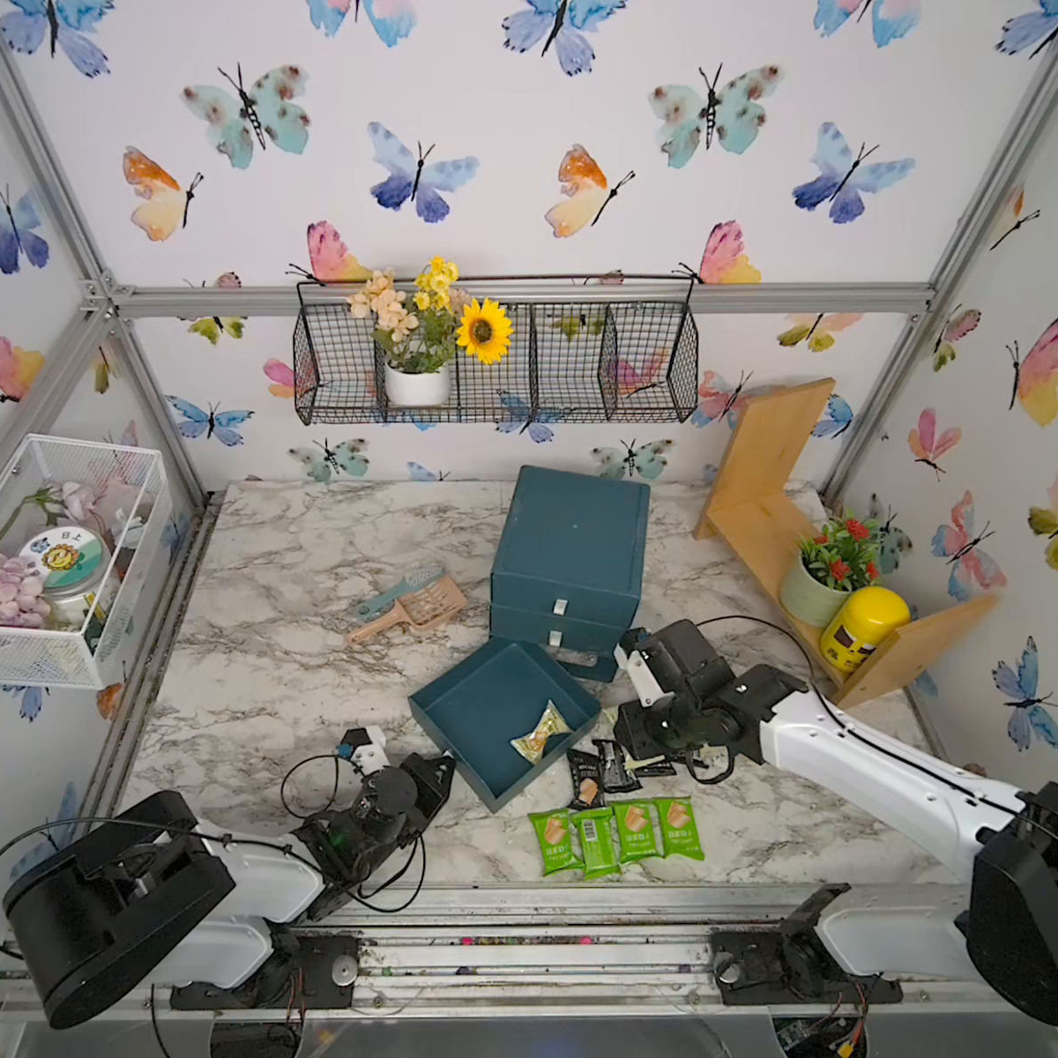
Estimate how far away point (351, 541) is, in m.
1.162
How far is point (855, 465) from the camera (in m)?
1.184
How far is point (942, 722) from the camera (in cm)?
99.4
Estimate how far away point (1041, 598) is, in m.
0.793
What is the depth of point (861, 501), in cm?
118.6
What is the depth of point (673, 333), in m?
0.970
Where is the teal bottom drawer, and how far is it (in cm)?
(480, 711), 95.0 cm
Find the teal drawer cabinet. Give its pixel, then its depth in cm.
(567, 566), 83.9 cm
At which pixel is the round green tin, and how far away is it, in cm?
(70, 562), 66.5 cm
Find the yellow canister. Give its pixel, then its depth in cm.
(866, 620), 84.3 cm
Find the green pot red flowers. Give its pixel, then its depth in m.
(841, 558), 0.883 m
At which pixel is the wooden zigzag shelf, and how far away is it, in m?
(749, 520), 1.104 m
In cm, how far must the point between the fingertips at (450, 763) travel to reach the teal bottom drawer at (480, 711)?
9.4
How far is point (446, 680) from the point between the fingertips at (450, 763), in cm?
11.2
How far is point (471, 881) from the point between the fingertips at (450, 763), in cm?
14.4
